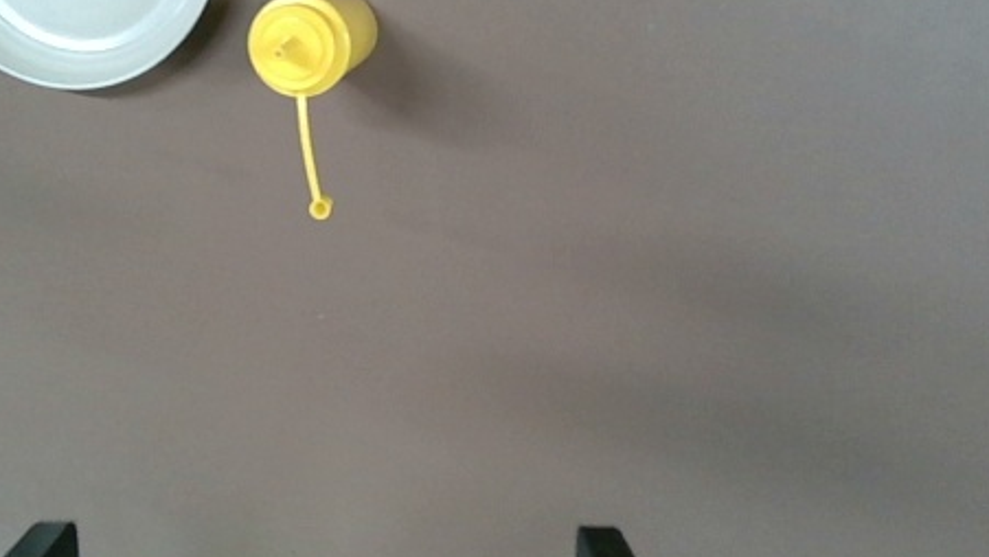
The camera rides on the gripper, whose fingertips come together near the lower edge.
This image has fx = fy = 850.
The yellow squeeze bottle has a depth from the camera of 379 mm.
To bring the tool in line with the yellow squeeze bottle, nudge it left.
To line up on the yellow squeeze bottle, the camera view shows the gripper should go up.
